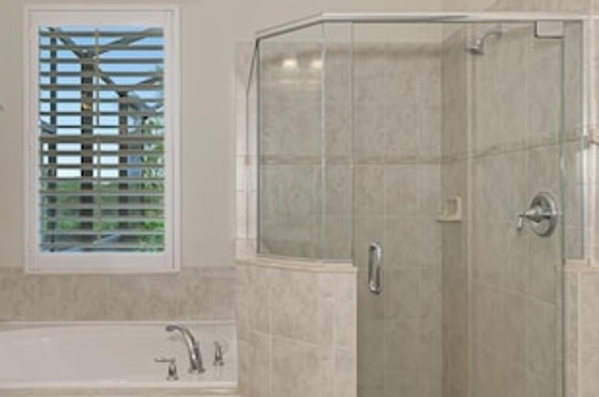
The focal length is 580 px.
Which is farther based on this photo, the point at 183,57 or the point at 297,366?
the point at 183,57

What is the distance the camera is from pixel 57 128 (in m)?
3.08

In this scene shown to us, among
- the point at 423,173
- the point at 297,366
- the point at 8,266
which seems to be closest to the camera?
the point at 297,366

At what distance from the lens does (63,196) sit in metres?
3.09

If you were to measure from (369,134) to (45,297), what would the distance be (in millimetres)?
1967

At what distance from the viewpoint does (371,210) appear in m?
2.25

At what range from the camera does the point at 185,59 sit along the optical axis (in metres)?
3.16

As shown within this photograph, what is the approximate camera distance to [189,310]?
3.15 meters

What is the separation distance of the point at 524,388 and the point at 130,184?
6.91 ft

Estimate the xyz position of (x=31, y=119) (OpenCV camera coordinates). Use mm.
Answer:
(-1486, -440, 3054)

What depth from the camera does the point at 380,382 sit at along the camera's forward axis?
7.42ft

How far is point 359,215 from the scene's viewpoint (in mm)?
2192

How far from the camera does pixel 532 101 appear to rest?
2241 mm

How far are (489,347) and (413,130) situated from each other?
36.5 inches

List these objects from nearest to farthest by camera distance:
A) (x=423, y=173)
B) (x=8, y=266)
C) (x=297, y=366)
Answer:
(x=297, y=366)
(x=423, y=173)
(x=8, y=266)

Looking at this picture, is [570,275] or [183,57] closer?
[570,275]

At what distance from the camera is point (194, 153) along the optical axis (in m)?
3.16

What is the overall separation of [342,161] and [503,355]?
99 centimetres

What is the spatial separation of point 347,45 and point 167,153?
1.36 m

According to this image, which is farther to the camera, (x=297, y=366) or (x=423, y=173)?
(x=423, y=173)

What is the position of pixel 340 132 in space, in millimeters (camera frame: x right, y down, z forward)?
(144, -250, 2240)

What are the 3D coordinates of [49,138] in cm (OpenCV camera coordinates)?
(-139, -33, 308)

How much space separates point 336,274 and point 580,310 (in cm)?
79
